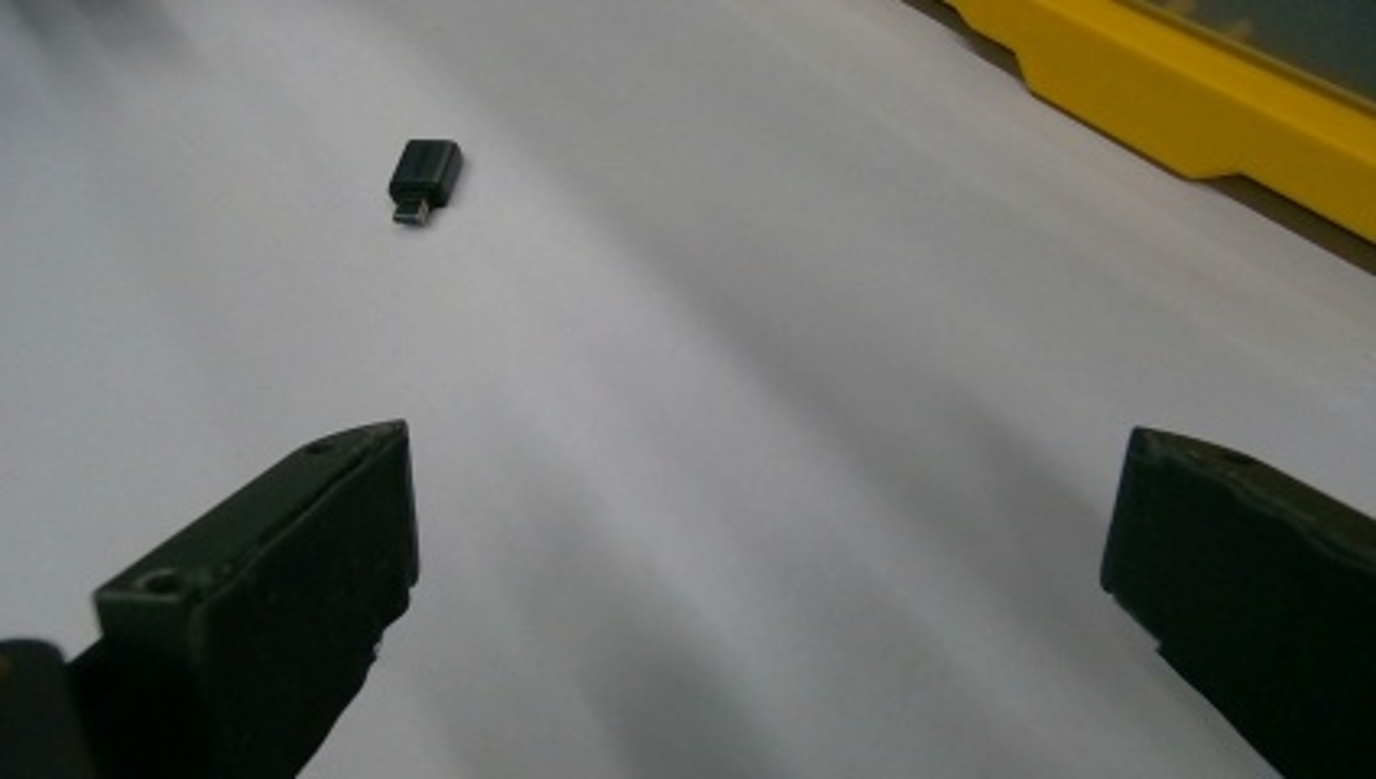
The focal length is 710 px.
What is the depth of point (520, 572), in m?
0.135
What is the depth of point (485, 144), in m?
0.199
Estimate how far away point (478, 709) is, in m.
0.123
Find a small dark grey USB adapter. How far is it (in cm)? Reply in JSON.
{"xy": [433, 157], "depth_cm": 18.7}
